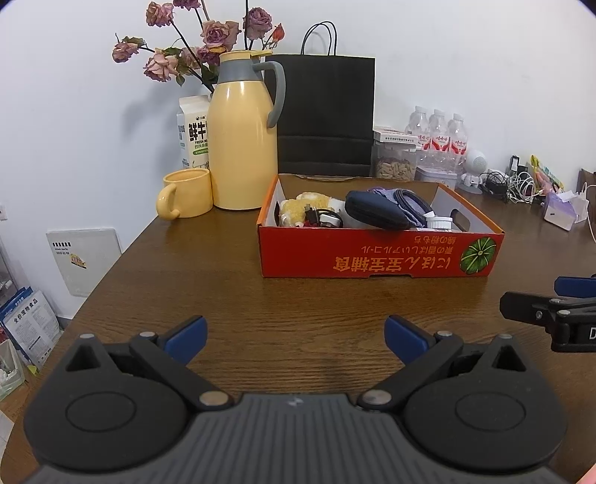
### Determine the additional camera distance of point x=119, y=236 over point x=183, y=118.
My estimate is 0.336 meters.

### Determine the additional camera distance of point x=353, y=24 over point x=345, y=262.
My estimate is 0.224 meters.

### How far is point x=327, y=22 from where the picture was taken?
The depth is 0.533 meters.

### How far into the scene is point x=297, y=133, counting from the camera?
Estimated at 0.609 meters.

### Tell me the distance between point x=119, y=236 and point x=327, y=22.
About 0.946 meters, straight-line.

